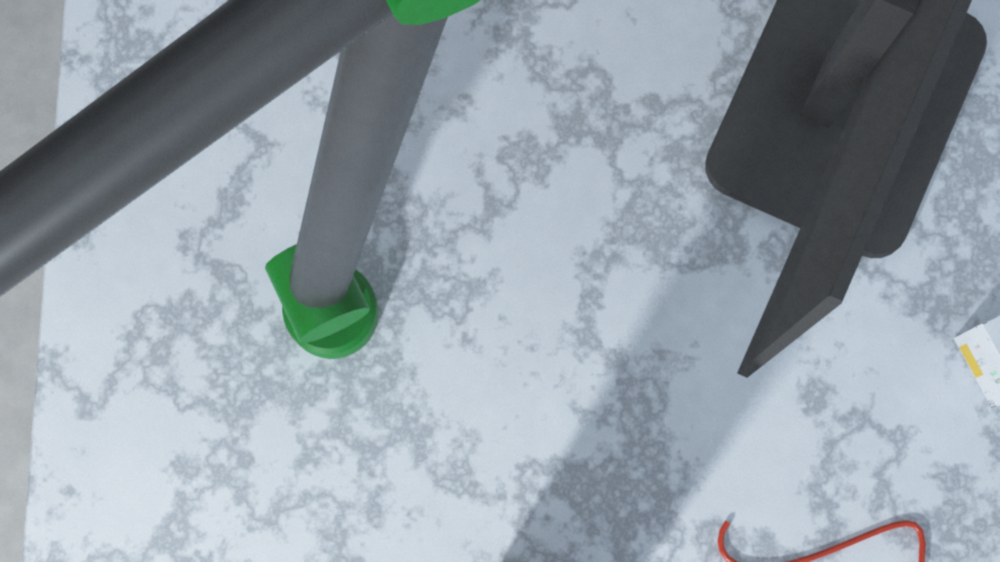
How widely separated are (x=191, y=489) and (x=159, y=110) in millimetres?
660

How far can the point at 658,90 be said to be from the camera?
1315 mm

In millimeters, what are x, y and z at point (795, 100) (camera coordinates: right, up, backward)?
(237, 145, -1303)

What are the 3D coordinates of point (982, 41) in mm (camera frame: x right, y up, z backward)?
(389, 193, -1312)

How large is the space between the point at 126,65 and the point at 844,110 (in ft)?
1.903

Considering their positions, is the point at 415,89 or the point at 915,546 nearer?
the point at 415,89

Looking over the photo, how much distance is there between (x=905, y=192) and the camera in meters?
1.290

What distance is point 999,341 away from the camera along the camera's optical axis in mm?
1203

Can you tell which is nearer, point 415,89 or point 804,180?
point 415,89

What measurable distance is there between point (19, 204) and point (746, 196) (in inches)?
29.04

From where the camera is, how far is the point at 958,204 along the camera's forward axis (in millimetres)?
1298

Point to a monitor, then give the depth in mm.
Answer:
(807, 124), 1300 mm

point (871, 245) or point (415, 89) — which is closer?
point (415, 89)

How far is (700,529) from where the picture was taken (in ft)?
4.109

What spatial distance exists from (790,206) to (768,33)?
0.144m

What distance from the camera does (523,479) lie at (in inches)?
49.56

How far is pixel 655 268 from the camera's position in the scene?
1289mm

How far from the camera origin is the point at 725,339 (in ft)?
4.195
